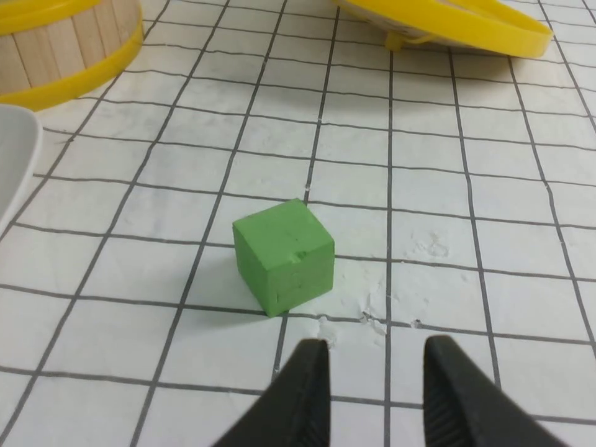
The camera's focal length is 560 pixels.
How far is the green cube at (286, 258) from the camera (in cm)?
26.4
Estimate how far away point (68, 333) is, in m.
0.248
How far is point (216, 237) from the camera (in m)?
0.297
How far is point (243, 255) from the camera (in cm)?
25.7
